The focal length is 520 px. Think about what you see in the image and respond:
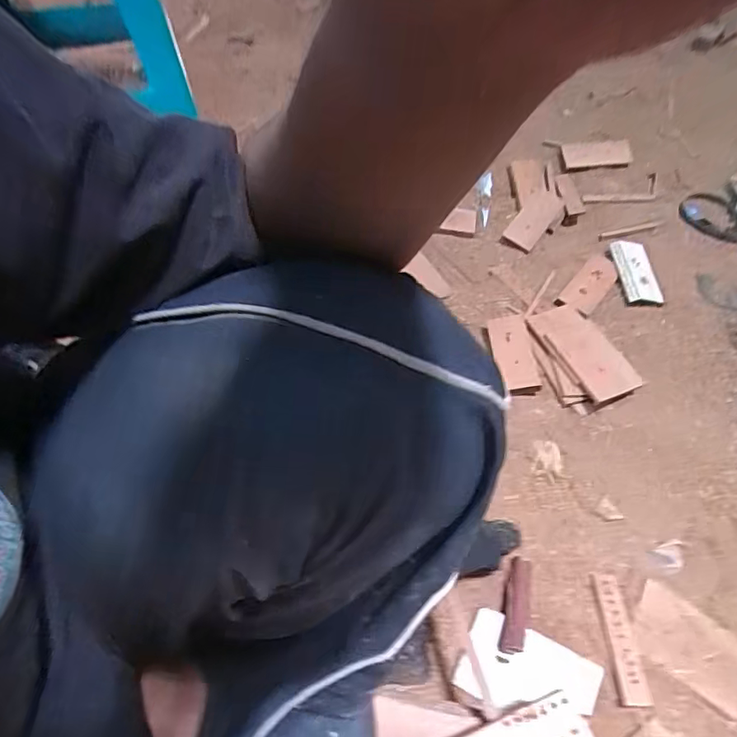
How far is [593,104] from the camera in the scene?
1024mm

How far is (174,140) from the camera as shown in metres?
0.229

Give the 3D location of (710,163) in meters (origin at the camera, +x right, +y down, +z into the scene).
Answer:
(0.610, -0.366, 0.925)

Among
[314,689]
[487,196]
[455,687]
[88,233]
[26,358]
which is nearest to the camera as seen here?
[88,233]

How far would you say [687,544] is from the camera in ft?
1.997

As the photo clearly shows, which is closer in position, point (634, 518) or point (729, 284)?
point (634, 518)

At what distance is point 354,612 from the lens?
26.3cm

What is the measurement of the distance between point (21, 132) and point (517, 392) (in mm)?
628

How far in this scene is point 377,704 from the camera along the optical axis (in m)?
0.477

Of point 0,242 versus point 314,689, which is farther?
point 314,689

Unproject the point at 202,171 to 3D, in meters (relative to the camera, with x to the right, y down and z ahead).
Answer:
(-0.076, -0.090, 0.237)

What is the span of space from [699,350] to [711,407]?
9.0 cm

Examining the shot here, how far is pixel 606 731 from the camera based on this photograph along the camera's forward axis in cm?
50.4

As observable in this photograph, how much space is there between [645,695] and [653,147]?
884mm

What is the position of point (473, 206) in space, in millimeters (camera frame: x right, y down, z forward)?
(182, -281, 898)

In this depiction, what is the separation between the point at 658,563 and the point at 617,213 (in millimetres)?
570

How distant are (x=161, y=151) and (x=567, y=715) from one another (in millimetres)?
508

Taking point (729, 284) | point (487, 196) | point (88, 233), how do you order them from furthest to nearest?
point (487, 196) → point (729, 284) → point (88, 233)

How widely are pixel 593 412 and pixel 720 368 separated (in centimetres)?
20.0

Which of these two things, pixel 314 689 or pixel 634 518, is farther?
pixel 634 518

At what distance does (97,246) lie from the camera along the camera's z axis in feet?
0.685

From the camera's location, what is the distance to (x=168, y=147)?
0.224m

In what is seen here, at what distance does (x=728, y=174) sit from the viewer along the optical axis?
907 mm
